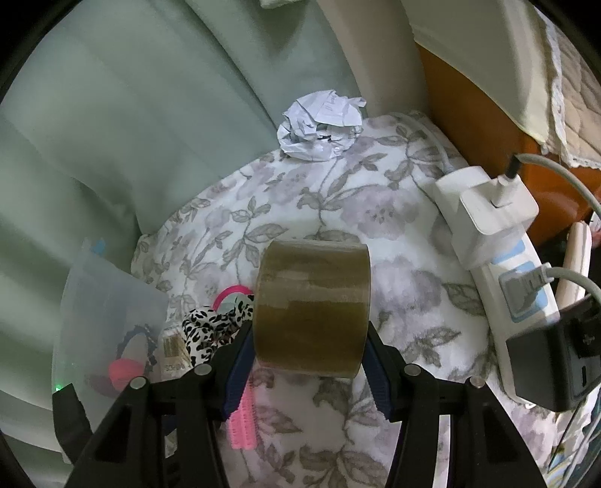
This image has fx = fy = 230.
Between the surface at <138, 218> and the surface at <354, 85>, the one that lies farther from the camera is the surface at <138, 218>.
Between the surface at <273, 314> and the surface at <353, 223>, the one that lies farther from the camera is the surface at <353, 223>.
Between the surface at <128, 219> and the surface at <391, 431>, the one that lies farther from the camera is the surface at <128, 219>.
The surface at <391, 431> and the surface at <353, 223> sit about 7.1 inches from each other.
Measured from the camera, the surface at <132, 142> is 9.3 inches away.
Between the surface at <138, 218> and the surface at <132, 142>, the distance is 9.3 inches.
